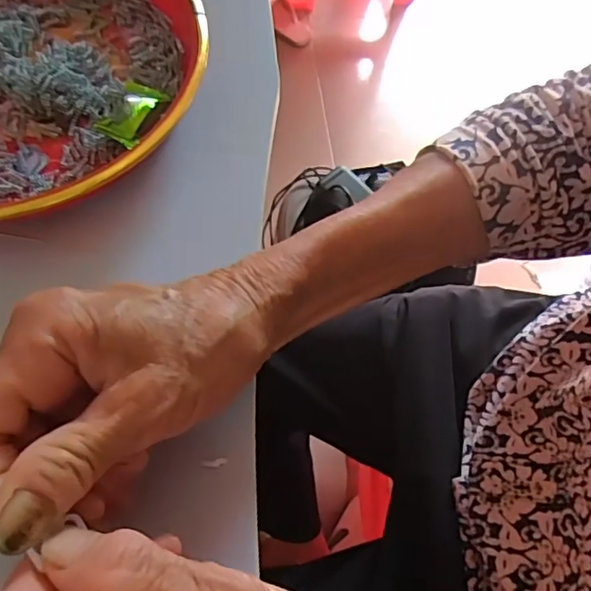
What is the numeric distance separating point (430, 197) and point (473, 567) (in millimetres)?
230

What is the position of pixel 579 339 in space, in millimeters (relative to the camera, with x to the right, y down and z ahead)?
(164, 25, 325)

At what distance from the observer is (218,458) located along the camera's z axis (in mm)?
232

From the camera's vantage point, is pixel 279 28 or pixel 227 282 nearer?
pixel 227 282

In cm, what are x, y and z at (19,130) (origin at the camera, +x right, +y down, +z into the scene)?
(-14.9, -8.9, 30.4)

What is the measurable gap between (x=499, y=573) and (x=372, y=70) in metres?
1.541

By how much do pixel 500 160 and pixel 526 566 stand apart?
21.1 centimetres

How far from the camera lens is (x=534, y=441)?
1.052 ft

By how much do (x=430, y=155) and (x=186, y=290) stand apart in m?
0.139

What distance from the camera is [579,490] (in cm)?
27.3

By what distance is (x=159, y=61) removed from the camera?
32.6 cm

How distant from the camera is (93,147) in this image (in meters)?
0.297

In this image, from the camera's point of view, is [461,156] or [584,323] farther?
[584,323]

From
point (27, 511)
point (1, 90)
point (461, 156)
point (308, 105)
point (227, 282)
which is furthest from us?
point (308, 105)

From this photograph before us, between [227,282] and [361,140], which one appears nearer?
[227,282]

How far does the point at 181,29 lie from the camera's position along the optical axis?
1.097ft

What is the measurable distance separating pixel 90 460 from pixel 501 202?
20.7 centimetres

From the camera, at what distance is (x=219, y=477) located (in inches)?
8.98

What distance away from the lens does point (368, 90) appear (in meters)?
1.620

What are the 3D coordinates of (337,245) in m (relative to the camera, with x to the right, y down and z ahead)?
(0.017, -0.021, 0.232)

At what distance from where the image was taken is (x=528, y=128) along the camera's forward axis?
0.268 metres

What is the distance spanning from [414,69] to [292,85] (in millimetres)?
483

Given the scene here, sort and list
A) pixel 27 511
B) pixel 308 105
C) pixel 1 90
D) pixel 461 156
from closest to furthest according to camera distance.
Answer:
pixel 27 511 < pixel 461 156 < pixel 1 90 < pixel 308 105
